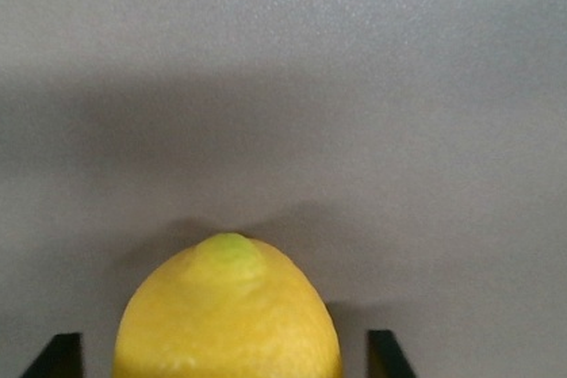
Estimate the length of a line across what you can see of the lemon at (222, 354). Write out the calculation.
Actual size ≈ 5.6 cm
Opposite edges: (115, 354), (338, 354)
Apparent size = 338 − 115 = 223 px
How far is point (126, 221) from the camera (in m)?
0.16
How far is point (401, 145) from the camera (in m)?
0.16
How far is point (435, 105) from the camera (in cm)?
15.5
